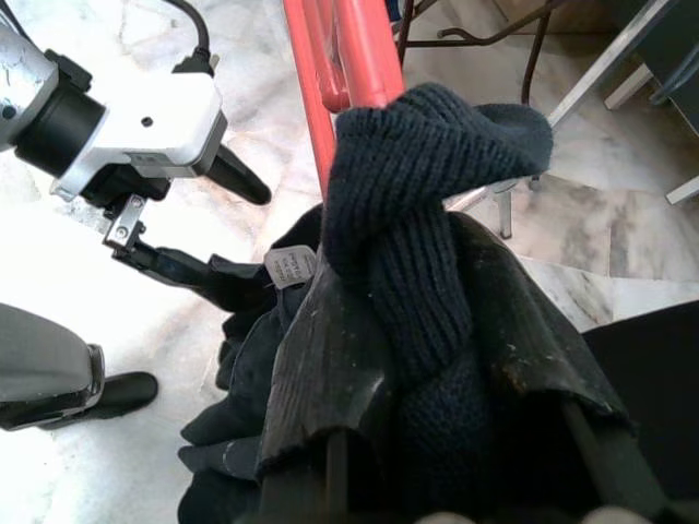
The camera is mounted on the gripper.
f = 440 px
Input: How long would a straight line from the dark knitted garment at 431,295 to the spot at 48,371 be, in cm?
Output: They're about 43.7cm apart.
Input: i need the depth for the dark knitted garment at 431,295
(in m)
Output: Its depth is about 0.059m.
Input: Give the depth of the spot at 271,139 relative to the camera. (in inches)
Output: 42.4in from the camera.
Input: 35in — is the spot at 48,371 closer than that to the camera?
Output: yep
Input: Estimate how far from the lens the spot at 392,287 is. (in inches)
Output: Depth: 2.3in.
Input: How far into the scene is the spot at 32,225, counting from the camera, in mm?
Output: The depth is 846mm.
